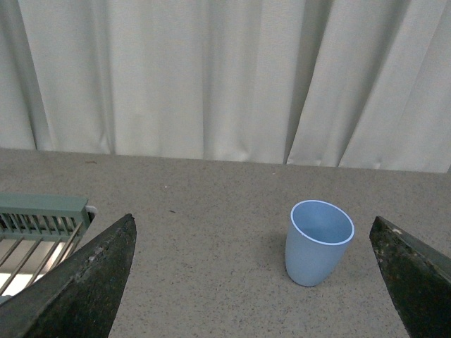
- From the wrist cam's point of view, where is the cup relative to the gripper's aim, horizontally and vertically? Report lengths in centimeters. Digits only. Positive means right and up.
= (+9.9, -16.7)
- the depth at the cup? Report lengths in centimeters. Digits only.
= 32.5
